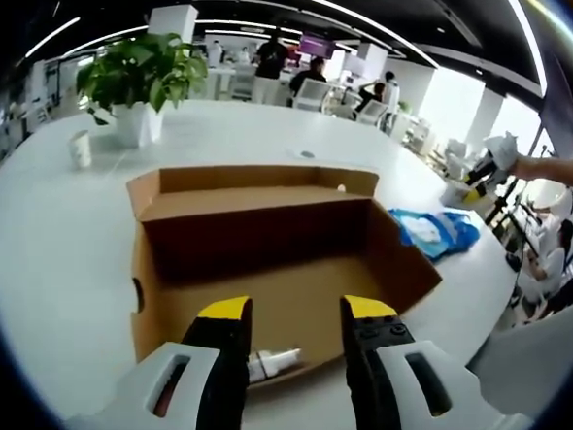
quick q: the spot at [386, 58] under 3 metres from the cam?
no
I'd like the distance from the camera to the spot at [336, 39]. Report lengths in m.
4.788 metres
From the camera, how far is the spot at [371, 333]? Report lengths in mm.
70 millimetres
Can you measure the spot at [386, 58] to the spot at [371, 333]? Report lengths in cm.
705.6 centimetres
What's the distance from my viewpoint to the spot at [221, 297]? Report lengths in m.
0.214 metres
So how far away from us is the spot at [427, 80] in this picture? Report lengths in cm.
363.6 centimetres
